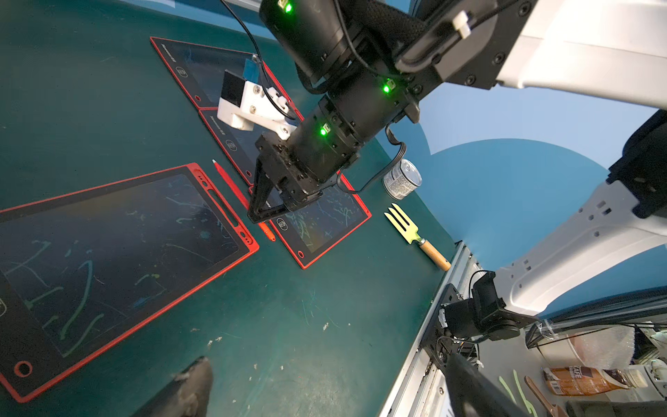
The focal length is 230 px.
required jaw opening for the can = 8.8 cm
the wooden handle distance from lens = 52.7 cm
